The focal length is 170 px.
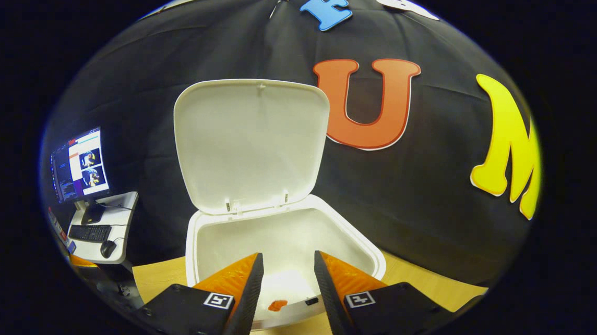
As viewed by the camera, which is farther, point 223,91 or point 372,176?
point 372,176

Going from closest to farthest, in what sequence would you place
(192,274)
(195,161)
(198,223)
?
(192,274) < (195,161) < (198,223)

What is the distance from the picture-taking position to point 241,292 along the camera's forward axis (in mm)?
68

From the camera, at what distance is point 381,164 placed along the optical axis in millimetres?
369

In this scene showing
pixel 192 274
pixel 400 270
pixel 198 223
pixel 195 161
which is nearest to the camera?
pixel 192 274

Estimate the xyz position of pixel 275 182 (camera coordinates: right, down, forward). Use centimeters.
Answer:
(-3.2, 2.3, 23.2)

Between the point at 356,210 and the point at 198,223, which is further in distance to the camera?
the point at 356,210

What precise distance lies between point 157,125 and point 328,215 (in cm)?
91.3

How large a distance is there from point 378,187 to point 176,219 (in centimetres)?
103.9

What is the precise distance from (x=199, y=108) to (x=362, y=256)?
0.270 meters

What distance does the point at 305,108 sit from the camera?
0.634 ft

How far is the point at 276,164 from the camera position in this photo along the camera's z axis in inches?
8.61

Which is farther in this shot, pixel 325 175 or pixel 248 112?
pixel 325 175

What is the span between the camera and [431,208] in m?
0.324

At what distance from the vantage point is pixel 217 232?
21.2 centimetres

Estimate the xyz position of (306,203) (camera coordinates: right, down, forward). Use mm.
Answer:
(13, 65, 262)

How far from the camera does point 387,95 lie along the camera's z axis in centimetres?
31.5

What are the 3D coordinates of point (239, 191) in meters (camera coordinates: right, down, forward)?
(-0.081, 0.037, 0.215)

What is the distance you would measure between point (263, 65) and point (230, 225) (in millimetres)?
524

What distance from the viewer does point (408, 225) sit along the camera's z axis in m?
0.372

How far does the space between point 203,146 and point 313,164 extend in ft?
0.494

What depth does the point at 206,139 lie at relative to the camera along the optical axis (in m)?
0.165

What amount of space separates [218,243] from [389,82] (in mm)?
508
